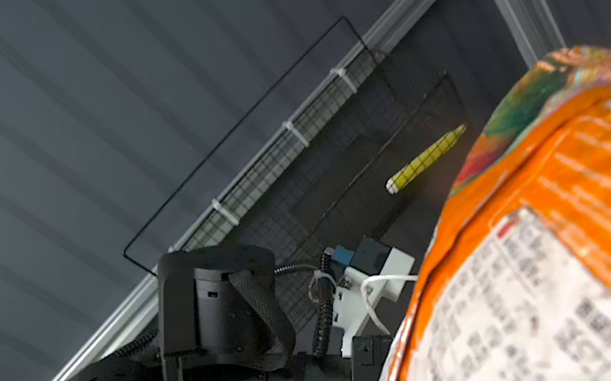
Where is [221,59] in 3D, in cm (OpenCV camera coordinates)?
(-8.5, -13.4, 60.8)

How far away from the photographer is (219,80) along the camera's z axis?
609mm

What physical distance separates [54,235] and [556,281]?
602mm

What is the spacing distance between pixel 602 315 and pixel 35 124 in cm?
59.5

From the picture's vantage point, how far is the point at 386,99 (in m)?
0.66

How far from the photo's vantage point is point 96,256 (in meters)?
0.60

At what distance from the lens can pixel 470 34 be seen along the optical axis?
0.69m

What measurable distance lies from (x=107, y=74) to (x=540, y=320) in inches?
22.70

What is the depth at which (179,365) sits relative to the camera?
31.7 centimetres

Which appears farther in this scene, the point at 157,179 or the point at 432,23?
the point at 432,23

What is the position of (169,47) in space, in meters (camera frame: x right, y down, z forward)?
(-0.135, -0.138, 0.591)

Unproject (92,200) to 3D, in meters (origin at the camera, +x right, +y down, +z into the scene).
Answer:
(-0.219, 0.016, 0.592)

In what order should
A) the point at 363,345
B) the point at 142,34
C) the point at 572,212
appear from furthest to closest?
the point at 142,34
the point at 363,345
the point at 572,212

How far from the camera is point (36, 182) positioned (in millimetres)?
575

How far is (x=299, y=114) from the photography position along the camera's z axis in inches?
24.52

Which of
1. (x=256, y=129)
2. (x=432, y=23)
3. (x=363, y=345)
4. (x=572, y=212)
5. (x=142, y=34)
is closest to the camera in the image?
(x=572, y=212)

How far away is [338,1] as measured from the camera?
0.63 m

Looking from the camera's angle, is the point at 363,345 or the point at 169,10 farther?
the point at 169,10

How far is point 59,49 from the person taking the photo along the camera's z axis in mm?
564

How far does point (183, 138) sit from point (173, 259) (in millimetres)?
302

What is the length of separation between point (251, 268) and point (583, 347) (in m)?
0.27

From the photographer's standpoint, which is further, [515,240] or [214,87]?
[214,87]

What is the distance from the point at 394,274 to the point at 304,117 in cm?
30.8
